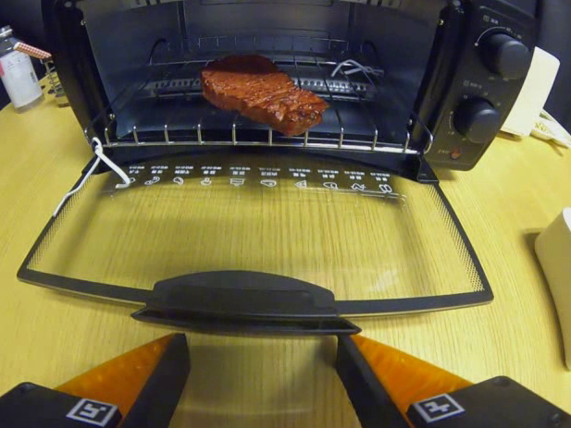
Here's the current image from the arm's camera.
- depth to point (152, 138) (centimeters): 20
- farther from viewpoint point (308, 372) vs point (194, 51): point (194, 51)
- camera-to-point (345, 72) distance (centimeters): 27
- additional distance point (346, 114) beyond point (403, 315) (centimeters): 9
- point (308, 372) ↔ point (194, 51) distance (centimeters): 40
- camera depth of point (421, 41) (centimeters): 16
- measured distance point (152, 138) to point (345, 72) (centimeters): 20
